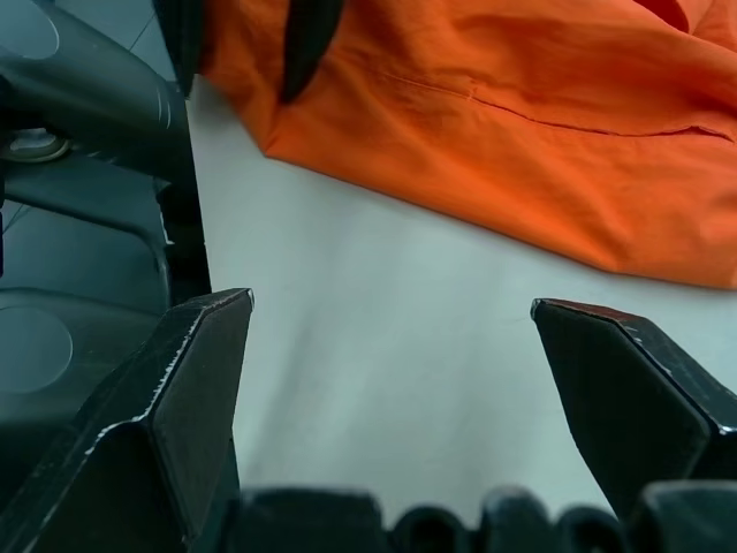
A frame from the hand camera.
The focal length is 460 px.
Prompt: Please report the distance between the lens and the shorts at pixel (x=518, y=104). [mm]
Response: 210 mm

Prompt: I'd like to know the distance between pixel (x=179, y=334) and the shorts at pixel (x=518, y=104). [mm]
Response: 194 mm

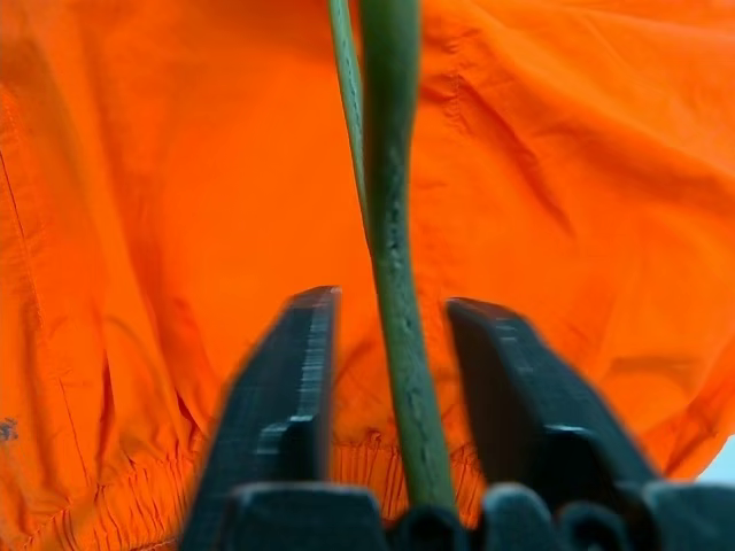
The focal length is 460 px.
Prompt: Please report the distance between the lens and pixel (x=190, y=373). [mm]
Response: 174 mm

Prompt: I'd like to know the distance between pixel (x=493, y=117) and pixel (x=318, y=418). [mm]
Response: 161 mm

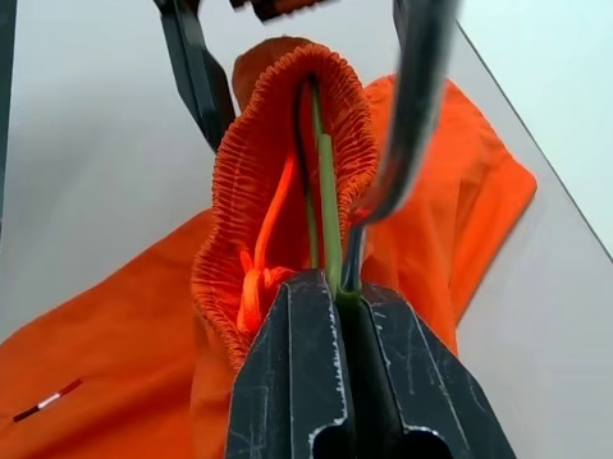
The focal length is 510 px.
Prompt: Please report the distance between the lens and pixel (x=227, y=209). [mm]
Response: 133 mm

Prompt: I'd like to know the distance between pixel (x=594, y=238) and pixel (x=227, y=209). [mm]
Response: 307 mm

